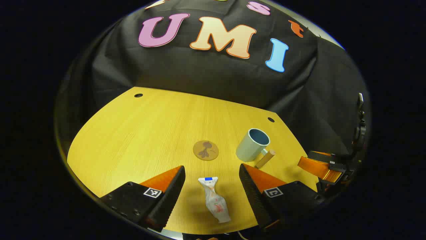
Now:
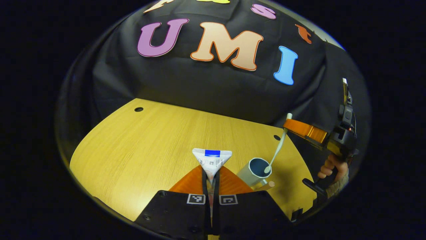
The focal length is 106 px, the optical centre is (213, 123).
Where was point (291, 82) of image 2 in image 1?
[282, 69]
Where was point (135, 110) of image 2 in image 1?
[135, 96]
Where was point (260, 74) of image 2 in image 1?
[252, 62]
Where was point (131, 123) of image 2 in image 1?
[132, 108]
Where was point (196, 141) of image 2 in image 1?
[195, 122]
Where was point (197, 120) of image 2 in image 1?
[195, 103]
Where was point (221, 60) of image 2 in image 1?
[218, 49]
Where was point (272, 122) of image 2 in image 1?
[266, 106]
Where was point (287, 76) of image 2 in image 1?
[278, 64]
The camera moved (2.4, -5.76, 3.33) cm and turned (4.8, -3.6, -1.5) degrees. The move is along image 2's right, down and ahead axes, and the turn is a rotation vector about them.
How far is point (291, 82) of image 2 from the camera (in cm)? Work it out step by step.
Same point in image 1: (282, 69)
Lens distortion: too large to triangulate
Estimated depth: about 48.0 cm
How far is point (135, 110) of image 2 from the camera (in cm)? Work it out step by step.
Same point in image 1: (135, 96)
Lens distortion: too large to triangulate
Estimated depth: about 49.3 cm
